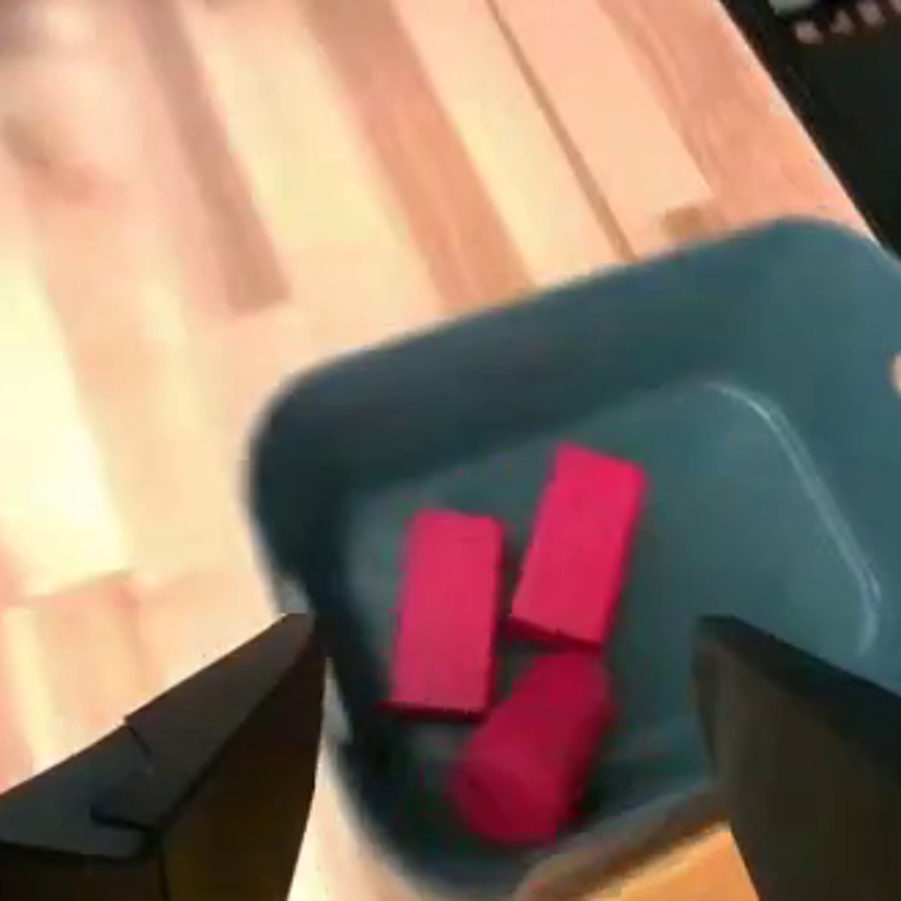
Someone wants to drag the red round block at x=529, y=749 to the teal tray at x=702, y=365. Do they drag it right or left in the picture? Right
Does the red round block at x=529, y=749 span less than 5 centimetres in width? Write 1 for yes and 0 for no. 1
In image coordinates, must the teal tray at x=702, y=365 move up or down to reach the red round block at x=529, y=749? Down
